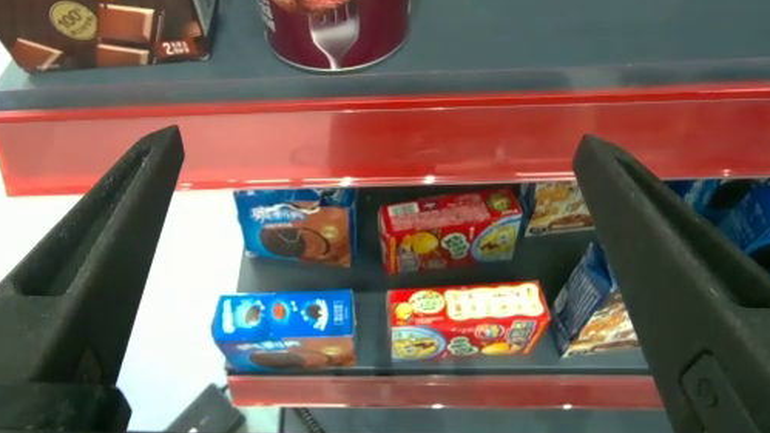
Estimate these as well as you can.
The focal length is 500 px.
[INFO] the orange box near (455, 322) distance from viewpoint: 48 centimetres
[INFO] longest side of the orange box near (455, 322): 15 centimetres
